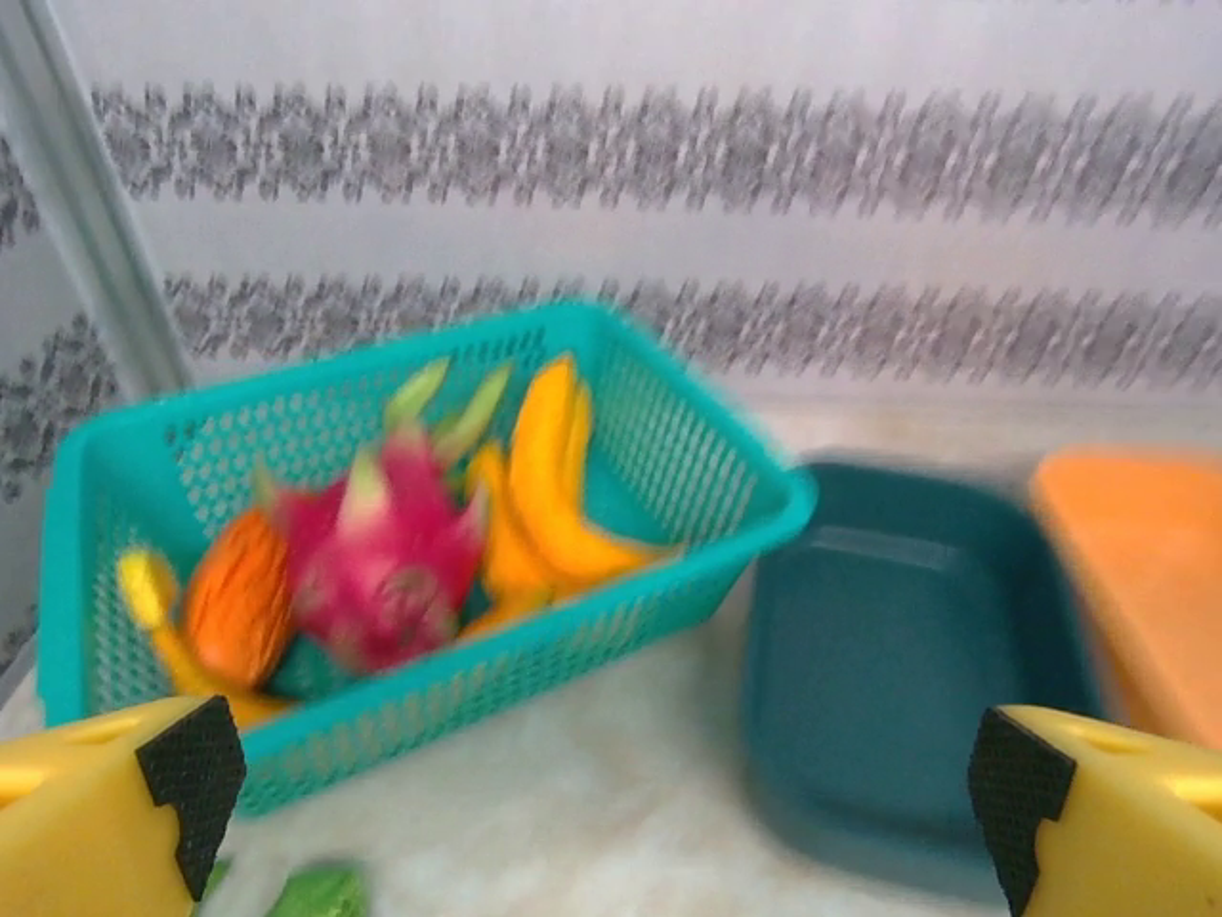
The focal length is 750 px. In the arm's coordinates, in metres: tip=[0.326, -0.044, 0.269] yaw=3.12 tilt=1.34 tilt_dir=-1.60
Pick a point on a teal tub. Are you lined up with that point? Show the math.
Teal tub: pixel (917, 669)
Going straight down, the gripper lands: below the picture
Offset right in the picture ≈ 0.187 m
Offset up in the picture ≈ 0.210 m
Picture right, in the arm's axes = (cos(yaw), sin(yaw)) = (cos(3.12), sin(3.12)) = (-1.000, 0.022)
Picture up, in the arm's axes = (-sin(yaw), cos(yaw)) = (-0.022, -1.000)
Move = offset right · picture right + offset up · picture up = 0.187 · (-1.000, 0.022) + 0.210 · (-0.022, -1.000) = (-0.192, -0.206) m
New position = tip + move = (0.326, -0.044) + (-0.192, -0.206) = (0.134, -0.250) m
Length of the move = √((-0.192)² + (-0.206)²) = 0.282 m
Lined up (within 0.02 m)? 0.282 ≥ 0.02, so no
